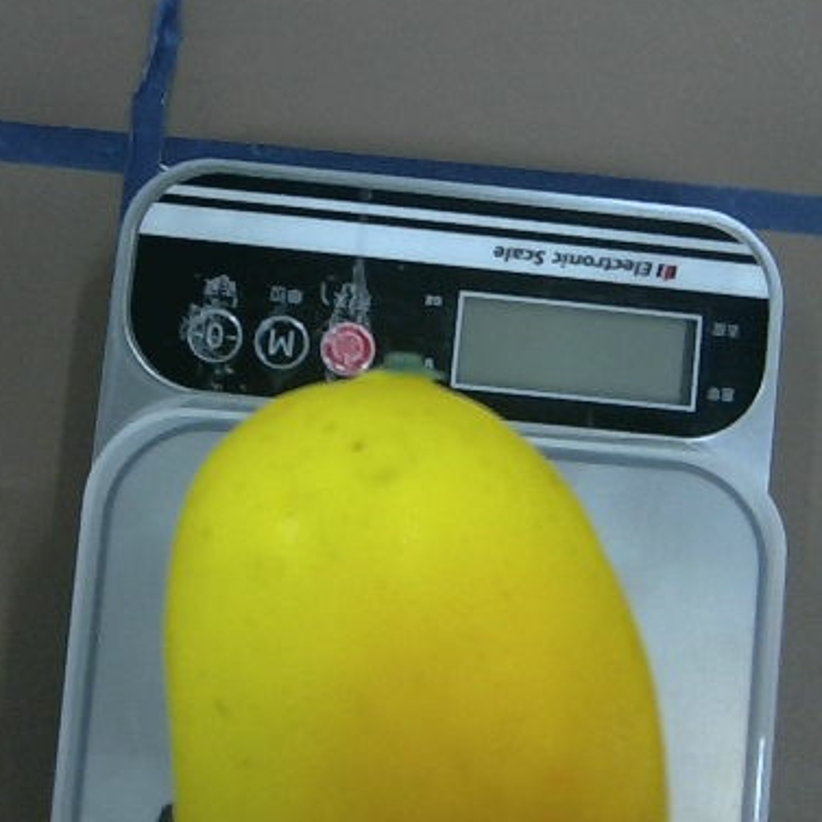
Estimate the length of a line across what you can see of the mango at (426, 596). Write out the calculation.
Actual size ≈ 6.4 cm
Edge pixels: (168, 596), (624, 596)
Size in the image = 624 - 168 = 456 px
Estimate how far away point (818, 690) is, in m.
0.241
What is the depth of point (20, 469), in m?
0.238
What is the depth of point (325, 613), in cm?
12.0
